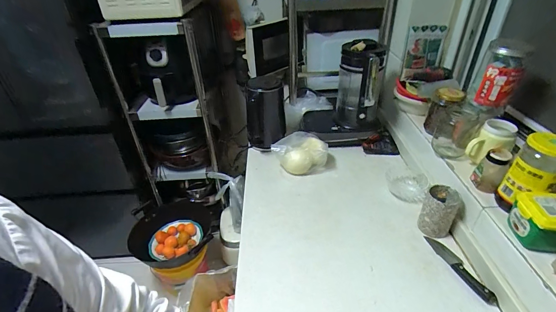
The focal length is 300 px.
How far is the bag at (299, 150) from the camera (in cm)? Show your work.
Edge pixels: (270, 149), (328, 149)
True size ~ 19.9 cm
Size in pixels = 328 - 270 = 58 px
Distance = focal length * true size / size in pixels = 300 * 19.9 / 58 = 102.9 cm
